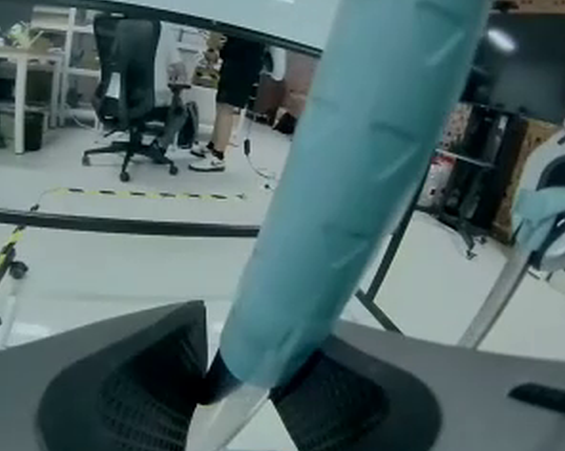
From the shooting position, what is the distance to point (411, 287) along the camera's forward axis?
1.452 meters

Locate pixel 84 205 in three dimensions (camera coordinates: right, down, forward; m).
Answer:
(-0.990, -0.069, 1.251)

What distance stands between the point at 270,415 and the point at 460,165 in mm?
2396

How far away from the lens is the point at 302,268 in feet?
0.227

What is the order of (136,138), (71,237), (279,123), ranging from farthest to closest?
(279,123)
(136,138)
(71,237)

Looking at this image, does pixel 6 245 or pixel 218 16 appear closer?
pixel 218 16

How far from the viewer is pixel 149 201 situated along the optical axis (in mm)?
1499

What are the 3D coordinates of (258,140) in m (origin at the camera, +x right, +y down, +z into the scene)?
(-0.308, -1.147, 3.783)

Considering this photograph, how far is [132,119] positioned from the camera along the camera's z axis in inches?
59.69

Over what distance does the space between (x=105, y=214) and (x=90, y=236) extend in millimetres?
209

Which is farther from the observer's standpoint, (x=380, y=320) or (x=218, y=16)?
(x=380, y=320)

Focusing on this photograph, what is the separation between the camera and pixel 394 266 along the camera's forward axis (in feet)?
5.260

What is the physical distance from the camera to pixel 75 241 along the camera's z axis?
3.314 feet

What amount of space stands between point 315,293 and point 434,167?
2.852 metres

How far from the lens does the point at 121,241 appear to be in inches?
44.19

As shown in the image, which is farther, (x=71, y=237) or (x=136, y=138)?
(x=136, y=138)

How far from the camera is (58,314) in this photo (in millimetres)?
715

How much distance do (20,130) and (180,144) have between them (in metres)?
1.432

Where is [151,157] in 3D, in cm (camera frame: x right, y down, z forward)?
(-94.8, -47.7, 191.2)

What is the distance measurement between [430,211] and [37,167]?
118.00 inches

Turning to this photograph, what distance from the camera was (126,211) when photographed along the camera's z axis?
1347 mm

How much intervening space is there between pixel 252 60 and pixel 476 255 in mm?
2119

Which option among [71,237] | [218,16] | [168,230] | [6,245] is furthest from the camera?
[71,237]
